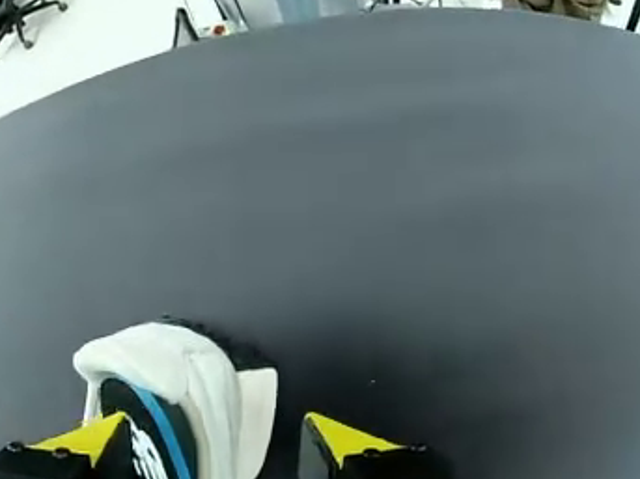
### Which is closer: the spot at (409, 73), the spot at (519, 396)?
spot at (519, 396)

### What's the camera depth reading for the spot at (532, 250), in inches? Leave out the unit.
10.0

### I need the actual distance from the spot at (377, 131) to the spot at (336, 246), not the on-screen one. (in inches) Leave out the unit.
4.0

